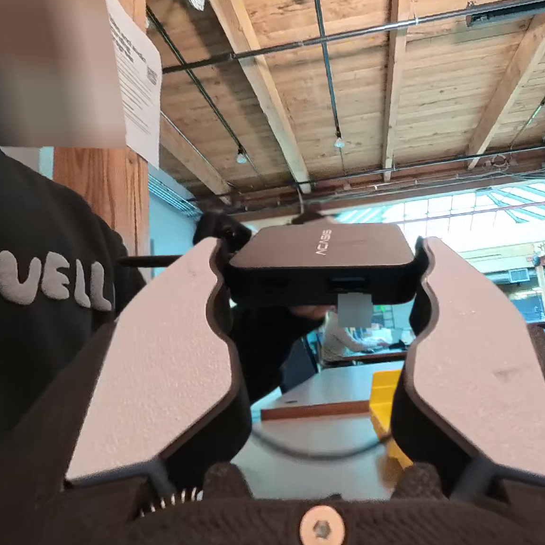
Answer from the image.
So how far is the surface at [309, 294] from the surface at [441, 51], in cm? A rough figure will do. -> 414
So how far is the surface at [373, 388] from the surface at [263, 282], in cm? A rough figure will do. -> 56
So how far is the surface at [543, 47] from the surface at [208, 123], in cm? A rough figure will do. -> 335
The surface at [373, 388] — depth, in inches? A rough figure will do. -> 24
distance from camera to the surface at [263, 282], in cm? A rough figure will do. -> 12
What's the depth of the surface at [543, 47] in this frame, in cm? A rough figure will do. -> 291
